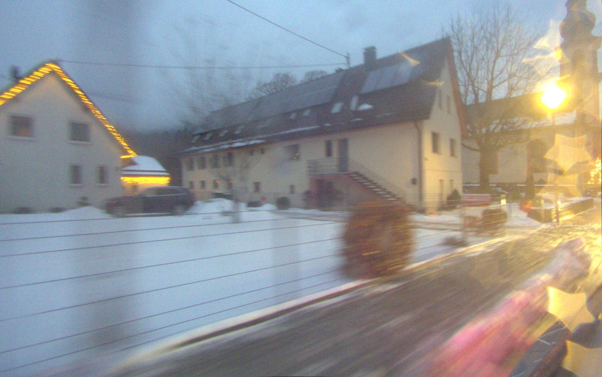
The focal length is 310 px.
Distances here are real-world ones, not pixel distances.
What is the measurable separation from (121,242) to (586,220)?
1613cm

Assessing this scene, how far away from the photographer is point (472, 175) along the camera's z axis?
47.6 metres

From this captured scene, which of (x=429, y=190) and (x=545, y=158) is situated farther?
(x=545, y=158)

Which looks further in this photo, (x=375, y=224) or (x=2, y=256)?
(x=2, y=256)

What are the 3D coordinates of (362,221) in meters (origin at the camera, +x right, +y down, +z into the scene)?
(0.95, 0.50, 4.48)

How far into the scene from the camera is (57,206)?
17.3 m

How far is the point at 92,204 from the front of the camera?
2039 centimetres

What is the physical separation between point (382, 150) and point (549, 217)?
329 inches

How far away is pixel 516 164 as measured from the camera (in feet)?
144

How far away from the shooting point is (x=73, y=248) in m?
6.27

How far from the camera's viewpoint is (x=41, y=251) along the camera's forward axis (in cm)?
584

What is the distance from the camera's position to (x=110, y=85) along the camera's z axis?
2234mm

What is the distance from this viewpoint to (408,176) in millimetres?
17098

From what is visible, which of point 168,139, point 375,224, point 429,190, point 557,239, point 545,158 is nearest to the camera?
point 375,224

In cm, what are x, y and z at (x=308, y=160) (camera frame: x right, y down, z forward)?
(78, -165, 2176)

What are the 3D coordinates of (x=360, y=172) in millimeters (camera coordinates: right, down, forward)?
(3855, -755, 18968)

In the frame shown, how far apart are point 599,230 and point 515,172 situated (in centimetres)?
4013

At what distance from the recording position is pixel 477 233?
855cm

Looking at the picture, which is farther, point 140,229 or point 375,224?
point 140,229

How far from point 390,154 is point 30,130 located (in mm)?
20985

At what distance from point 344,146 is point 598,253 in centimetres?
1473

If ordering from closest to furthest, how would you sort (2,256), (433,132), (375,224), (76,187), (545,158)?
(375,224)
(2,256)
(433,132)
(76,187)
(545,158)

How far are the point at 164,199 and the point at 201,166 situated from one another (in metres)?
14.6
